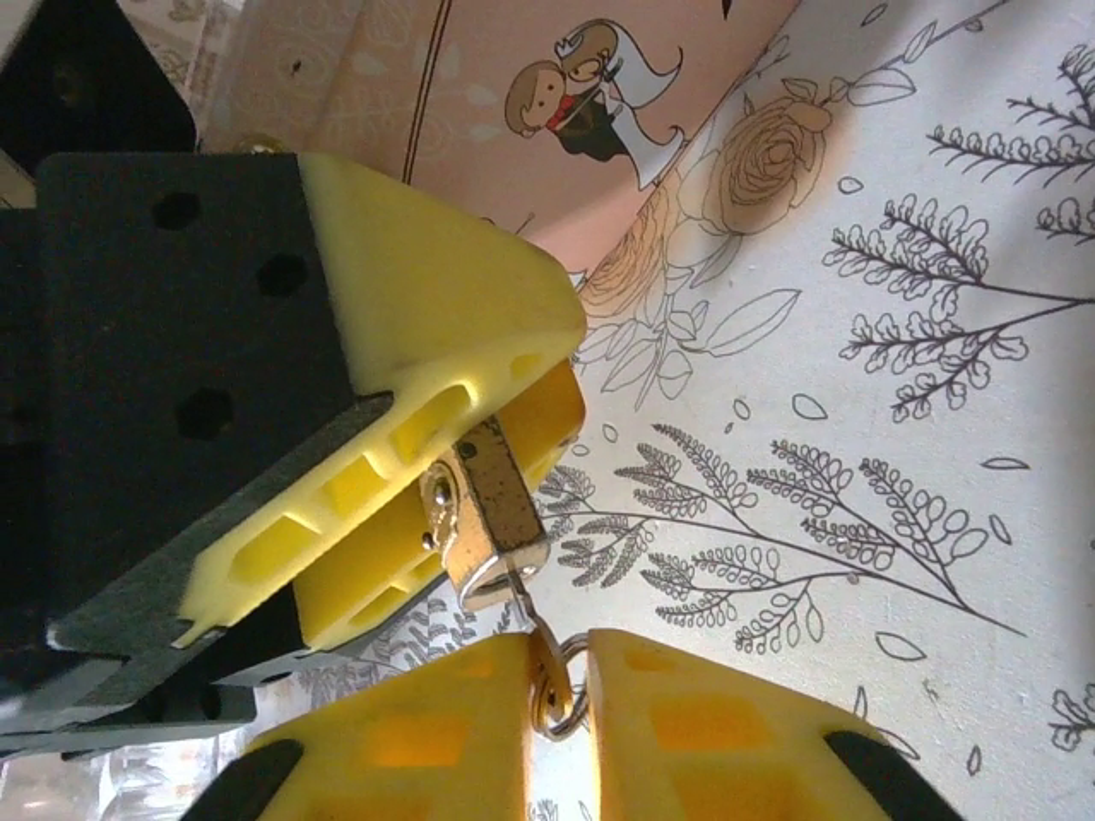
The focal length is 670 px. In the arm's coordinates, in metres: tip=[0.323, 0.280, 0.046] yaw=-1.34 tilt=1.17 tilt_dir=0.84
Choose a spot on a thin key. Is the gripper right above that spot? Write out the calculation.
Thin key: pixel (551, 659)
Going straight down, the gripper lands at: (560, 664)
Offset right in the image ≈ 0.001 m
Offset up in the image ≈ 0.000 m
Image right, in the arm's axes = (cos(yaw), sin(yaw)) = (cos(-1.34), sin(-1.34)) = (0.229, -0.973)
Image up, in the arm's axes = (-sin(yaw), cos(yaw)) = (0.973, 0.229)
Move = offset right × image right + offset up × image up = 0.001 × (0.229, -0.973) + 0.000 × (0.973, 0.229) = (0.000, -0.001) m
Target = tip + move = (0.323, 0.280) + (0.000, -0.001) = (0.323, 0.279) m
Distance to move = √(0.000² + (-0.001)²) = 0.001 m
Lined up (within 0.02 m)? 0.001 < 0.02, so yes
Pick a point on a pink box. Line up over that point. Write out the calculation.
Pink box: pixel (514, 103)
Going straight down, the gripper lands at: (560, 664)
Offset right in the image ≈ 0.003 m
Offset up in the image ≈ 0.098 m
Image right, in the arm's axes = (cos(yaw), sin(yaw)) = (cos(-1.34), sin(-1.34)) = (0.229, -0.973)
Image up, in the arm's axes = (-sin(yaw), cos(yaw)) = (0.973, 0.229)
Move = offset right × image right + offset up × image up = 0.003 × (0.229, -0.973) + 0.098 × (0.973, 0.229) = (0.096, 0.020) m
Target = tip + move = (0.323, 0.280) + (0.096, 0.020) = (0.419, 0.300) m
Distance to move = √(0.096² + 0.020²) = 0.098 m
Lined up before moving (within 0.02 m)? 0.098 ≥ 0.02, so no
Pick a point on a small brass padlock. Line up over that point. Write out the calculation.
Small brass padlock: pixel (485, 510)
Going straight down, the gripper lands at: (560, 664)
Offset right in the image ≈ 0.004 m
Offset up in the image ≈ 0.018 m
Image right, in the arm's axes = (cos(yaw), sin(yaw)) = (cos(-1.34), sin(-1.34)) = (0.229, -0.973)
Image up, in the arm's axes = (-sin(yaw), cos(yaw)) = (0.973, 0.229)
Move = offset right × image right + offset up × image up = 0.004 × (0.229, -0.973) + 0.018 × (0.973, 0.229) = (0.018, 0.000) m
Target = tip + move = (0.323, 0.280) + (0.018, 0.000) = (0.341, 0.280) m
Distance to move = √(0.018² + 0.000²) = 0.018 m
Lined up before moving (within 0.02 m)? 0.018 < 0.02, so yes
